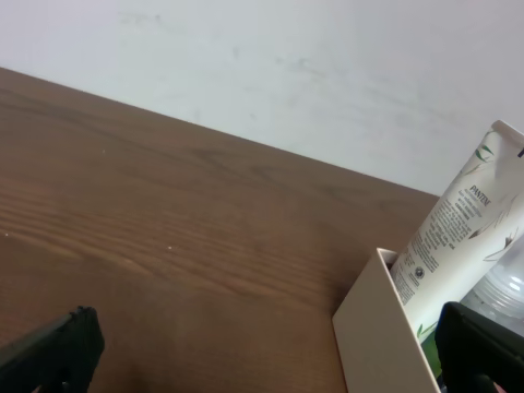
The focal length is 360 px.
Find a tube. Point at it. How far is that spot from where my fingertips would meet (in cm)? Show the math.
Where the fingertips would meet: at (256, 322), depth ≈ 9.5 cm
Tube: at (513, 178), depth ≈ 20.5 cm
Ahead = object depth − fingertip depth = 20.5 − 9.5 = 11.0 cm
Right of the fingertips ≈ 14.9 cm
Down from the fingertips ≈ -4.5 cm
Distance = √(ahead² + right² + down²) = √(11.0² + 14.9² + (-4.5)²) = 19.1 cm
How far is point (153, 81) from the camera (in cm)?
57.6
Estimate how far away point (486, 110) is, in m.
0.593
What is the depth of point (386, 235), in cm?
49.3
